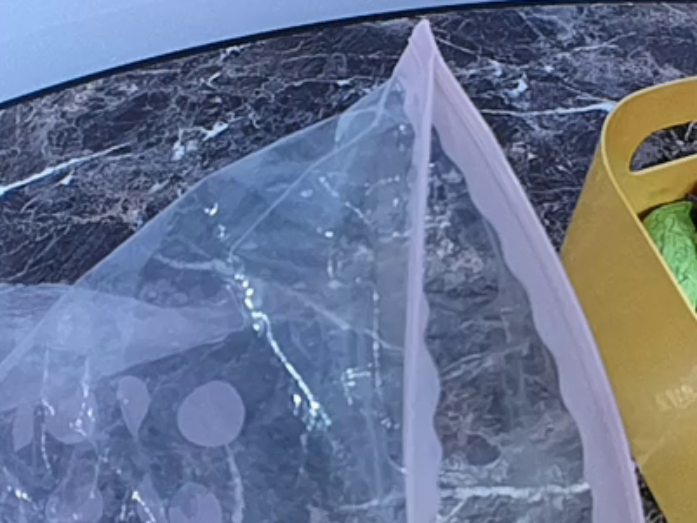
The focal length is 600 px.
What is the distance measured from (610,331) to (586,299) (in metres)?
0.020

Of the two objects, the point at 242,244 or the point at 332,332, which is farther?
the point at 242,244

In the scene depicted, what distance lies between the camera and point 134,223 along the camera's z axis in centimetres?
34.3

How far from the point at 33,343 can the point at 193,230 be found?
0.111 metres

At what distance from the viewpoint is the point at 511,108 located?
401 mm

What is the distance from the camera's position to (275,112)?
39.3cm

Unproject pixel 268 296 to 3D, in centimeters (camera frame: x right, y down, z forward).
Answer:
(-4.3, 1.8, 31.7)

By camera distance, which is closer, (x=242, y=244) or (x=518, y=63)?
(x=242, y=244)

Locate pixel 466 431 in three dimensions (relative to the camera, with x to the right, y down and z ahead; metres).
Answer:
(0.057, 0.082, 0.277)

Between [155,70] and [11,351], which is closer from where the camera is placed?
[11,351]

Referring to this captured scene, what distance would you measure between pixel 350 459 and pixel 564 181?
22.3cm

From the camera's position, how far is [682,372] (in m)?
0.198

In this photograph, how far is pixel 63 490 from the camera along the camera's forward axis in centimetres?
24.8

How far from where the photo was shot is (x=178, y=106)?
0.395m

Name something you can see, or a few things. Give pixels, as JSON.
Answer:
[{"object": "pale pinkish-white zipper strip", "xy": [419, 308]}, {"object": "clear crinkly plastic zip-top bag", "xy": [197, 447]}]

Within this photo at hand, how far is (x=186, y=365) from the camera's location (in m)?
0.291

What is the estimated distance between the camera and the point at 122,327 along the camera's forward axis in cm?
30.1

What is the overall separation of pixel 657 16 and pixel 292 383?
480 millimetres
